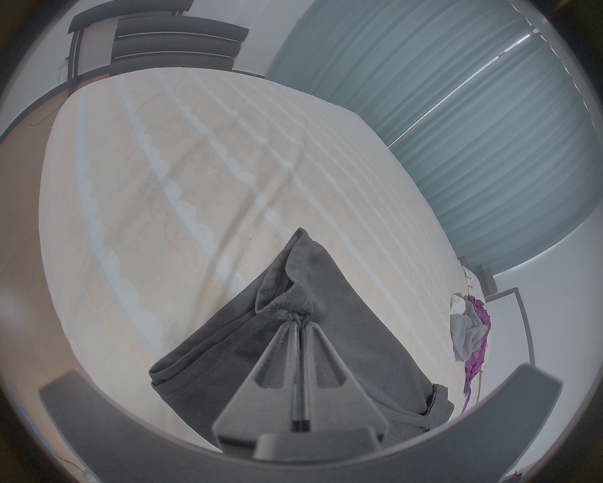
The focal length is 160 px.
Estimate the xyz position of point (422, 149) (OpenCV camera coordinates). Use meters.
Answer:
(1.004, -0.759, 1.039)

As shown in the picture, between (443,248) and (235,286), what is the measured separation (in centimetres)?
98.1

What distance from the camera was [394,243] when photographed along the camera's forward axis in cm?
32.5

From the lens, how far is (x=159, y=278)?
0.320 feet

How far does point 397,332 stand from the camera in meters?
0.213

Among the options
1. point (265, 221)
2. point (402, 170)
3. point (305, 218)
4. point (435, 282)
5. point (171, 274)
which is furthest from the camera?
point (402, 170)

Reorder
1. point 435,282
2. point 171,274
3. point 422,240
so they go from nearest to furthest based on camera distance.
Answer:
point 171,274
point 435,282
point 422,240

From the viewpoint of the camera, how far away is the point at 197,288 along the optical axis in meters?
0.111

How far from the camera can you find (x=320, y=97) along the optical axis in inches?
48.85

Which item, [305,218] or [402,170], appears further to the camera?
[402,170]

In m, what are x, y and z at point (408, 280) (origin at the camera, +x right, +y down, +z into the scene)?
(0.224, 0.080, 0.300)

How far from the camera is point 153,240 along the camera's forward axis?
0.342 ft

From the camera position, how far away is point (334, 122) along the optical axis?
0.499 meters

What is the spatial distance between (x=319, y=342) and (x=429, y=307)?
411 millimetres

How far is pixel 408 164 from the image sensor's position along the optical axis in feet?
3.821

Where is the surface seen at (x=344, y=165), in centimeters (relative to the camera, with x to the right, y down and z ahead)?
(9.7, -17.2, 34.3)

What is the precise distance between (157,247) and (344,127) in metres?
0.684

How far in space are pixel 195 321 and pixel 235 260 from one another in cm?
6.1

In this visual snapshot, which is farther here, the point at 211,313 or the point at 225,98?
the point at 225,98

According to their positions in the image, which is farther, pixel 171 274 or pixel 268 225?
pixel 268 225

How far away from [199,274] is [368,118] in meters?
1.641

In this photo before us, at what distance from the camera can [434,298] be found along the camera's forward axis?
35.7 centimetres

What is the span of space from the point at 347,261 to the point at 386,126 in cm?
148.9
